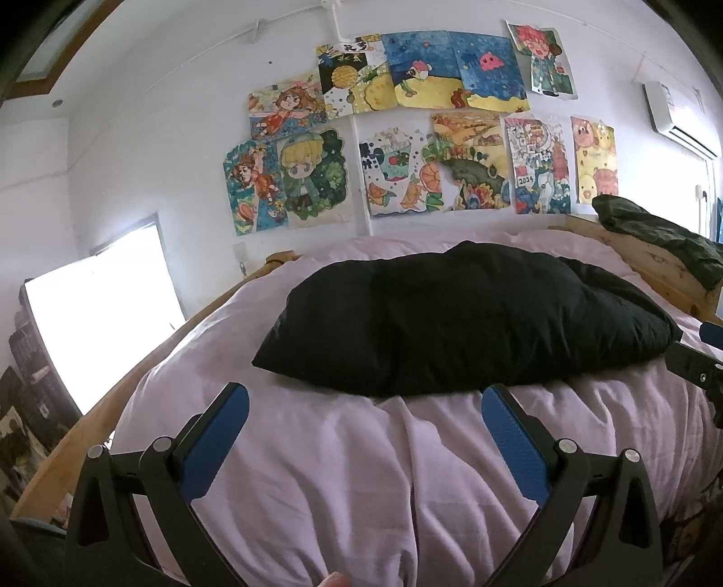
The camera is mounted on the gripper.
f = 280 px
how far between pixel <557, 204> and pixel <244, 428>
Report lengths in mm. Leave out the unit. 1160
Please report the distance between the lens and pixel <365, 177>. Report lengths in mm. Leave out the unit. 895
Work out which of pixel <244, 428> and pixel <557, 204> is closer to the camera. pixel <244, 428>
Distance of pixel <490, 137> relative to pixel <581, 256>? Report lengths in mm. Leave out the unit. 540
